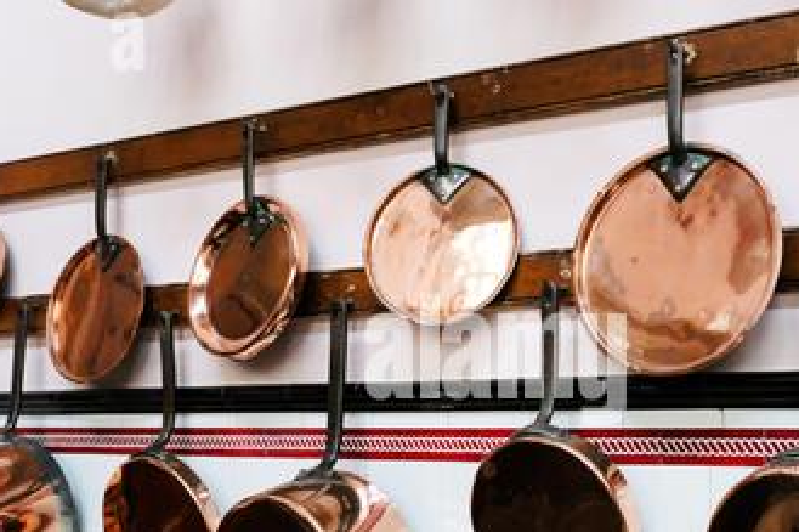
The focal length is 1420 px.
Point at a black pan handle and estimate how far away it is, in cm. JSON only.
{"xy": [166, 382], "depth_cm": 173.9}
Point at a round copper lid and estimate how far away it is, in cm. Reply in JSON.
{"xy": [676, 263], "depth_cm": 147.3}
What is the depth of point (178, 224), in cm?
179.4
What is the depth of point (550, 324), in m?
1.510
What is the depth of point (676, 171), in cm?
147.1
